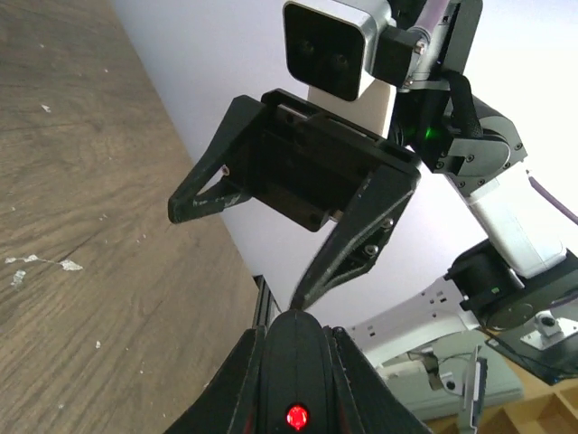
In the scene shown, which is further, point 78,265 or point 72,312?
point 78,265

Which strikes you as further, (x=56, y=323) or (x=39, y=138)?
(x=39, y=138)

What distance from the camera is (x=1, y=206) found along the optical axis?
0.855ft

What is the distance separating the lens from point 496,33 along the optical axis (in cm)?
61.8

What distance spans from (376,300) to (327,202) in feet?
2.090

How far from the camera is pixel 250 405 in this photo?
0.064 meters

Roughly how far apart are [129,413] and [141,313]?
0.320 feet

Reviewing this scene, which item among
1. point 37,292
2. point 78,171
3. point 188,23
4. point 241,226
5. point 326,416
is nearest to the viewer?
point 326,416

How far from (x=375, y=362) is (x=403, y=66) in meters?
0.413

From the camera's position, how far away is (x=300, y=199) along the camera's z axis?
8.66 inches

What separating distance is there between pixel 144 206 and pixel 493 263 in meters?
0.428

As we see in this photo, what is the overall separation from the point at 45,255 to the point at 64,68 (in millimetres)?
243

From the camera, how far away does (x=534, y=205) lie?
31.6cm

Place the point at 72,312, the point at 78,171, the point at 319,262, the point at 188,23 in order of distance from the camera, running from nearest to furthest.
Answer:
the point at 319,262
the point at 72,312
the point at 78,171
the point at 188,23

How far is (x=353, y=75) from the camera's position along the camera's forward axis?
0.526ft

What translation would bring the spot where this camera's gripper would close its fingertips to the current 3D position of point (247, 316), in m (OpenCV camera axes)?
(-0.084, 0.141, 0.548)

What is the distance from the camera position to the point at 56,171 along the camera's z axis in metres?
0.328

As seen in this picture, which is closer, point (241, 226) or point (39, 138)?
point (39, 138)

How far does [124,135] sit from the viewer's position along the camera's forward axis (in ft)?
1.548

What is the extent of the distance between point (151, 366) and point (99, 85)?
1.177ft

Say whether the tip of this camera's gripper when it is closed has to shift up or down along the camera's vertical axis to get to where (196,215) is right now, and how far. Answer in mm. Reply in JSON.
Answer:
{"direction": "up", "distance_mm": 37}

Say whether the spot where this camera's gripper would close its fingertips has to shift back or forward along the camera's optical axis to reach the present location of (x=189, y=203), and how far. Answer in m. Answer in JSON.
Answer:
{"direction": "forward", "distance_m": 0.080}

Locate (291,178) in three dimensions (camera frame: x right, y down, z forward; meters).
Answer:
(-0.001, -0.026, 0.220)

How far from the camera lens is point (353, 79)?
16.2cm

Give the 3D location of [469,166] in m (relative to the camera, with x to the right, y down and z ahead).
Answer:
(0.132, -0.040, 0.263)

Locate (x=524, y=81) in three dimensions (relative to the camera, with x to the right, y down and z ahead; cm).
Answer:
(42.5, -25.4, 64.2)

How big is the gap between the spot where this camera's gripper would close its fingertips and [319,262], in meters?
0.056
